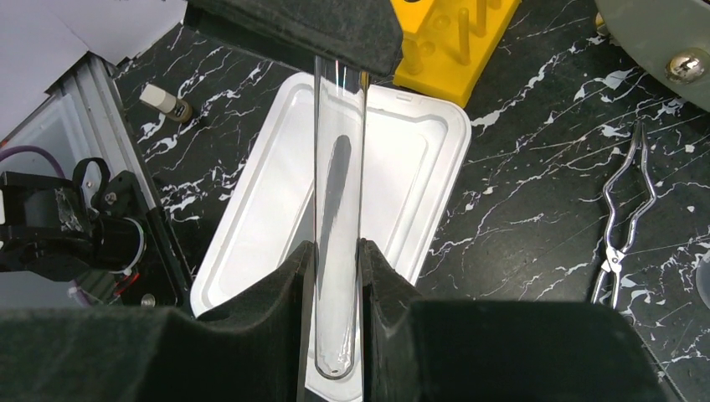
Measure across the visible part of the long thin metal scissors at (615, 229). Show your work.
True span ≈ 12.2 cm
Endpoints: (593, 289), (648, 145)
Span in the image = √((648 - 593)² + (289 - 145)²) = 154 px
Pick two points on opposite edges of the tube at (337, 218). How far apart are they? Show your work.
True span ≈ 1.7 cm
Endpoints: (314, 217), (359, 219)
Span in the image = √((359 - 314)² + (219 - 217)²) = 45 px
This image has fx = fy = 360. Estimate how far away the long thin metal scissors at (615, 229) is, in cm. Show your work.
Distance from the camera = focal length · true span / span in the image = 360 · 12.2 / 154 = 28.5 cm
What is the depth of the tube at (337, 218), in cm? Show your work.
Distance from the camera = focal length · true span / span in the image = 360 · 1.7 / 45 = 13.6 cm
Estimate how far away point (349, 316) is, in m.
0.153
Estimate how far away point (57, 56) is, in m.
0.513
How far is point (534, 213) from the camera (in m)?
0.307
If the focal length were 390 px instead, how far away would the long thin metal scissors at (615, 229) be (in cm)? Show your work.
Distance from the camera = focal length · true span / span in the image = 390 · 12.2 / 154 = 30.9 cm
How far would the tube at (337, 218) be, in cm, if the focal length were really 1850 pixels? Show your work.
Distance from the camera = focal length · true span / span in the image = 1850 · 1.7 / 45 = 69.9 cm
